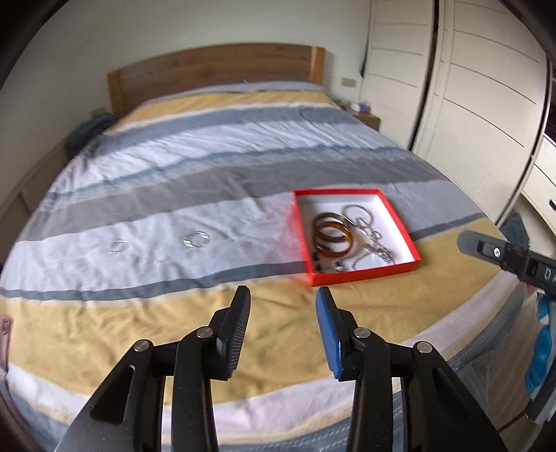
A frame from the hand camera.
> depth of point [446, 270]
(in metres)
0.344 metres.
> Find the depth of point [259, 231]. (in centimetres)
39.5 centimetres.
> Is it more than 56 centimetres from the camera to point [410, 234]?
No.
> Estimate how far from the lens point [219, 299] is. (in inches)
11.5 inches.
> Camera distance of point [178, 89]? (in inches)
49.4 inches.
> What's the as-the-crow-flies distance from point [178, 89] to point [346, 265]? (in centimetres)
178.6 centimetres.
